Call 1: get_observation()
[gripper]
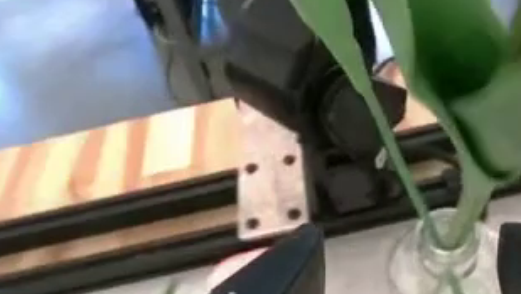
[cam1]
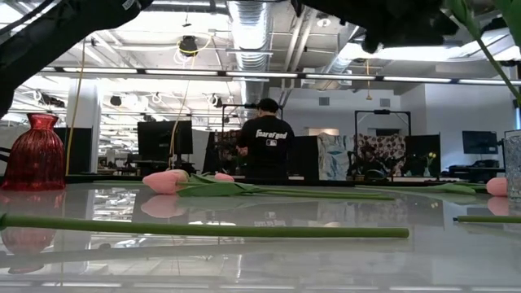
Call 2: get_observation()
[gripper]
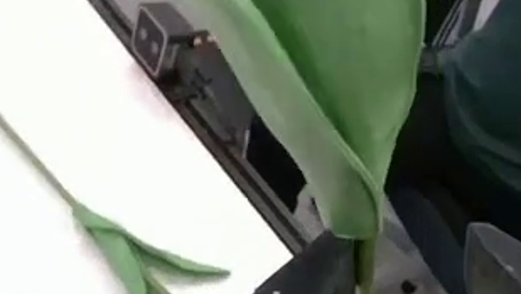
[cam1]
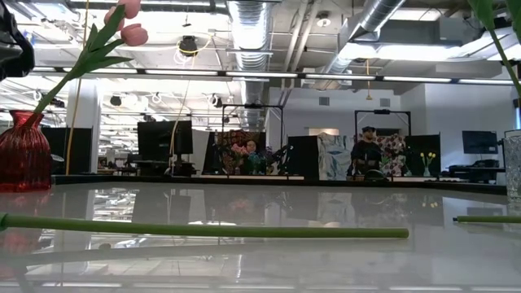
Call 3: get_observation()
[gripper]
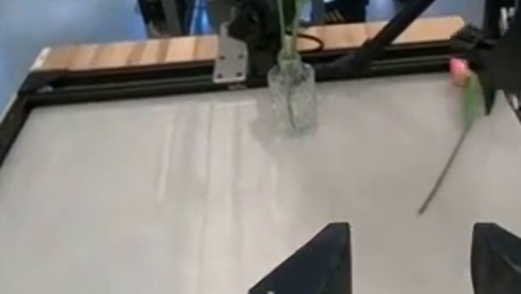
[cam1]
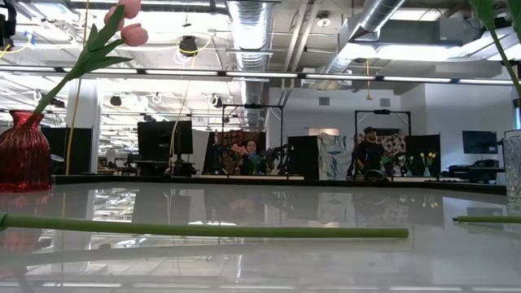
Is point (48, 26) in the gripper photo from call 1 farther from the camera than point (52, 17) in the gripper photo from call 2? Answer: Yes
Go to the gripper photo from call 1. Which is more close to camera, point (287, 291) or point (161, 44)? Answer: Point (287, 291)
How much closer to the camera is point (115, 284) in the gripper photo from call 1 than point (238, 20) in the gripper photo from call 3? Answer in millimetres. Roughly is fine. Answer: 436 millimetres
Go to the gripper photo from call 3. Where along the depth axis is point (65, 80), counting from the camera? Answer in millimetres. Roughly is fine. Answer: Around 932 millimetres
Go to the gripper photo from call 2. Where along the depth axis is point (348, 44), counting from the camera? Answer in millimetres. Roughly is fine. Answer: Around 92 millimetres
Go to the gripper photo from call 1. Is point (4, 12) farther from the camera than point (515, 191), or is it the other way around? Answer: Point (4, 12)
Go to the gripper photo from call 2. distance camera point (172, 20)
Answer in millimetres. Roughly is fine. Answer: Around 449 millimetres
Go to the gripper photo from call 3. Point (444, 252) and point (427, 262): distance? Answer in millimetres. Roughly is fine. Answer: Around 24 millimetres
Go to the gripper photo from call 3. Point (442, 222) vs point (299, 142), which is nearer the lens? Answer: Point (442, 222)
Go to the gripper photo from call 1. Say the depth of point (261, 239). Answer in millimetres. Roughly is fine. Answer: Around 381 millimetres
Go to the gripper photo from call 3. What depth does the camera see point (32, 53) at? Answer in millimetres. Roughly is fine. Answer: Around 2752 millimetres
